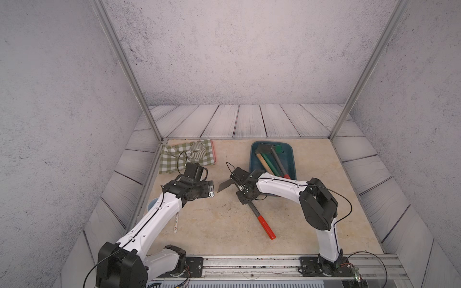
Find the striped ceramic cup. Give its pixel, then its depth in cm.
(198, 151), 106.2 cm
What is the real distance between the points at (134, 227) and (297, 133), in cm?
110.0
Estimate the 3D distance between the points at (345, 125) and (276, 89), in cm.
50.6
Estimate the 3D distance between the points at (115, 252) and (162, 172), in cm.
67.1
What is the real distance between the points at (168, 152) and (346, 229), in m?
1.051
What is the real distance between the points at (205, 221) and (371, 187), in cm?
84.3
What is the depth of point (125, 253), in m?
0.416
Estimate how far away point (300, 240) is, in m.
0.820
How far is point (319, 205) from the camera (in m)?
0.511
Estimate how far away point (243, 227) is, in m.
0.858
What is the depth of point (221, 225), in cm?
86.6
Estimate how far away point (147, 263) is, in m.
0.495
